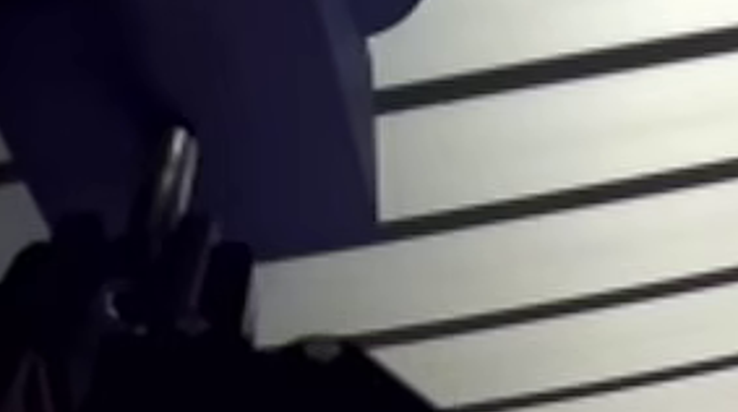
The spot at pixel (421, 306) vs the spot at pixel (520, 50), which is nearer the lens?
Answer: The closer one is the spot at pixel (520, 50).
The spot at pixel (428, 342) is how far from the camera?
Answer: About 35.7 cm from the camera.
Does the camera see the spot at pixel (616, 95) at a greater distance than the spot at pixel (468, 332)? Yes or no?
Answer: No.
